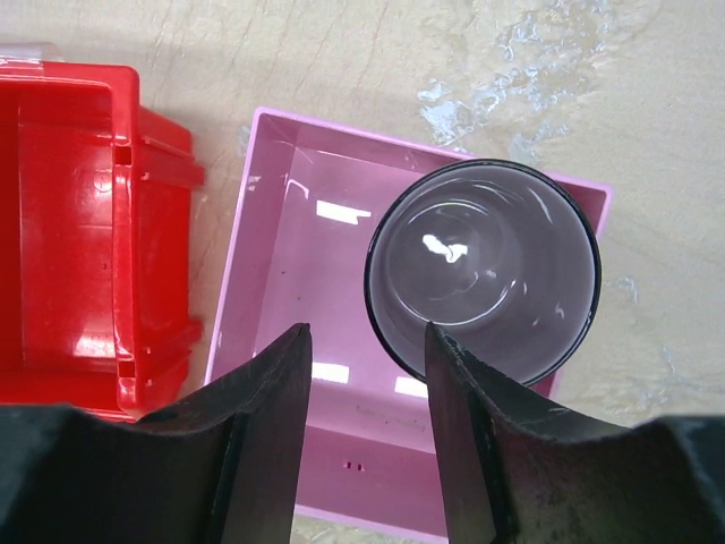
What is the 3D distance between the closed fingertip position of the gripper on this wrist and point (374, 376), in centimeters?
12.1

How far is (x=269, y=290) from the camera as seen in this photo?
257 millimetres

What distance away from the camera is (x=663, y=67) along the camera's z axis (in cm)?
24.4

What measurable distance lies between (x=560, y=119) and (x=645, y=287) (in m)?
0.109

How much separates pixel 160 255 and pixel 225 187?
0.063 meters

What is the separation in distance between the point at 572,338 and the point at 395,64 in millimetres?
174

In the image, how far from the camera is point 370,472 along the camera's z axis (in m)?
0.234

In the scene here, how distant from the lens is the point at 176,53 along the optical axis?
248 millimetres

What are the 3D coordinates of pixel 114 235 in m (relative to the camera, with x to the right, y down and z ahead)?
(-0.105, -0.018, 0.180)

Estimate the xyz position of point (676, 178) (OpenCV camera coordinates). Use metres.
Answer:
(0.174, -0.057, 0.251)

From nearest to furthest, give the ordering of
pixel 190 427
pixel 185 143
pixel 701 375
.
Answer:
pixel 190 427 → pixel 185 143 → pixel 701 375

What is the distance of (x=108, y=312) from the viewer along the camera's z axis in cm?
26.2

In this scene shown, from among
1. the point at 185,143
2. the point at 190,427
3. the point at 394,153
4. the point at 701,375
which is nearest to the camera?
the point at 190,427

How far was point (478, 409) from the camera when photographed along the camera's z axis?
0.078 m

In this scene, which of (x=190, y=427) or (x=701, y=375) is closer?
(x=190, y=427)

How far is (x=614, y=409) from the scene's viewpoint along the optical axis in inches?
10.48

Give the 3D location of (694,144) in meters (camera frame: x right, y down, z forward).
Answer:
(0.183, -0.076, 0.249)

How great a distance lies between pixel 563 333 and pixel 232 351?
0.151 m

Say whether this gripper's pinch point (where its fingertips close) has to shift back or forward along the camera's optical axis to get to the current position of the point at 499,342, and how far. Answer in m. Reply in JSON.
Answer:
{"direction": "forward", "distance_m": 0.059}

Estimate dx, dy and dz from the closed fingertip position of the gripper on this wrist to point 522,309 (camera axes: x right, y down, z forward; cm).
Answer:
(7.3, -0.3, 6.1)

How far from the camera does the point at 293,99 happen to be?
0.818 feet

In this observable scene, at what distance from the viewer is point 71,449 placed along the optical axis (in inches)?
1.39

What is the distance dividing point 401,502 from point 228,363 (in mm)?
108

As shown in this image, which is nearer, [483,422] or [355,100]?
[483,422]

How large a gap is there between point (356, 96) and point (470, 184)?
0.100 meters

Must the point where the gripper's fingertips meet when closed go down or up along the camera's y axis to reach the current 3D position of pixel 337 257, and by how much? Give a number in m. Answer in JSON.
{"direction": "up", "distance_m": 0.030}

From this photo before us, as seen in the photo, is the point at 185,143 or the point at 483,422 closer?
the point at 483,422
